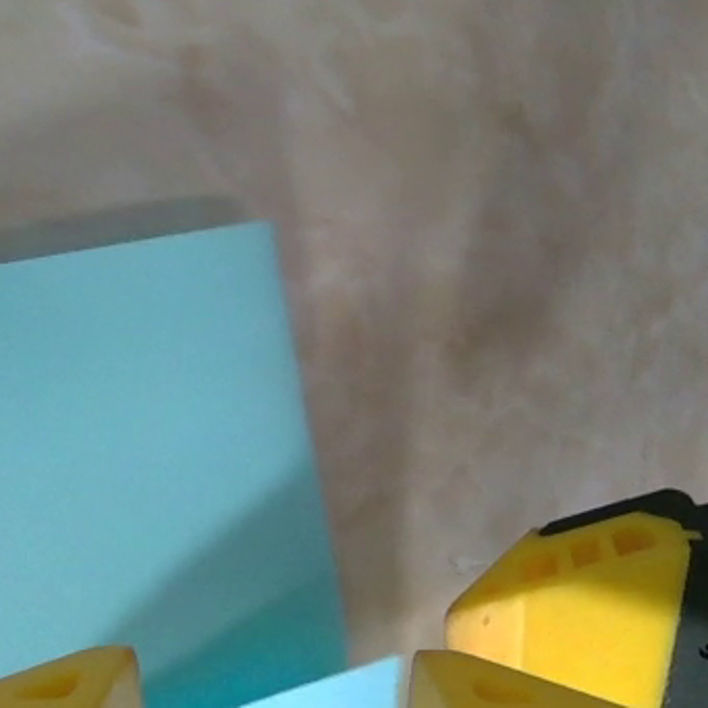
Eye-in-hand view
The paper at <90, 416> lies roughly 101 mm from the fingertips.
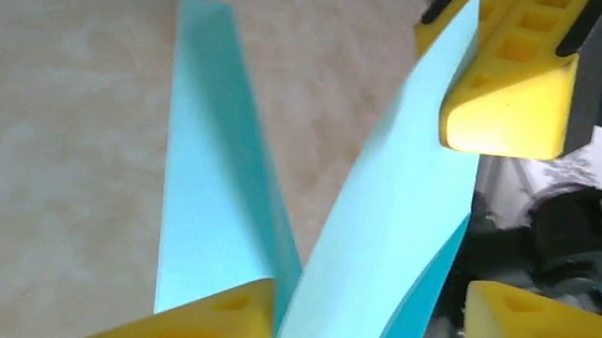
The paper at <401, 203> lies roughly 33 mm from the fingertips.
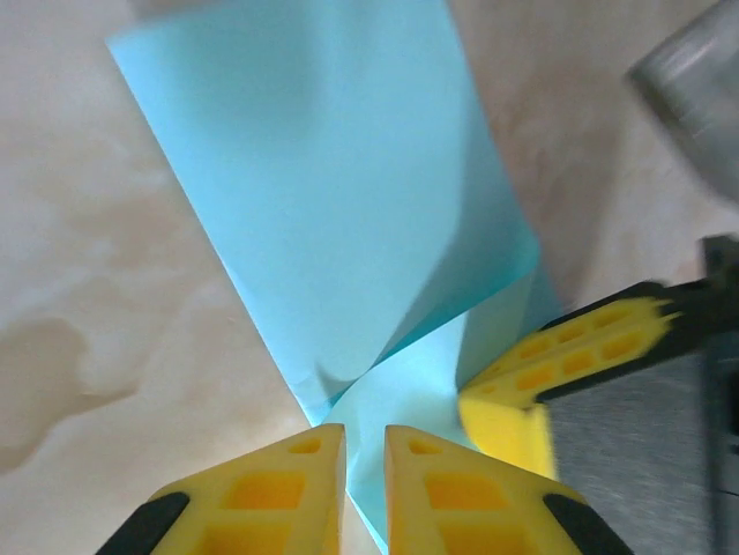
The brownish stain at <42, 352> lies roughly 76 mm from the fingertips.
